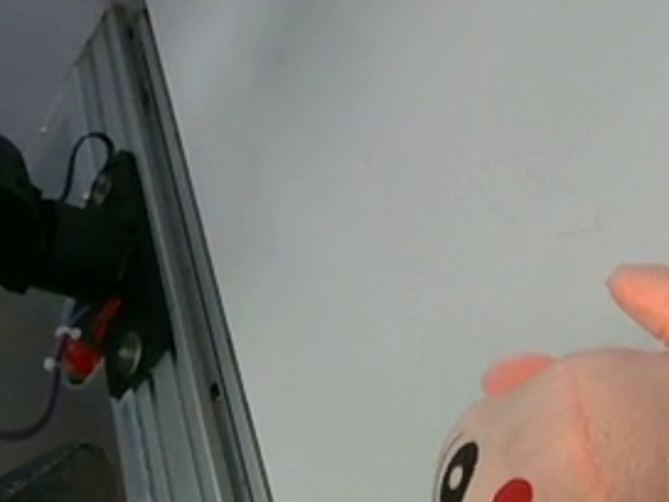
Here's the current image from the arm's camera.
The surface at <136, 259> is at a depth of 682 mm.
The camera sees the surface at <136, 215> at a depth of 702 mm.
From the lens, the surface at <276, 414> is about 513 mm away.
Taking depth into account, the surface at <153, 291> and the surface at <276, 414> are 175 mm apart.
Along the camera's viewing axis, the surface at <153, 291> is 653 mm out.
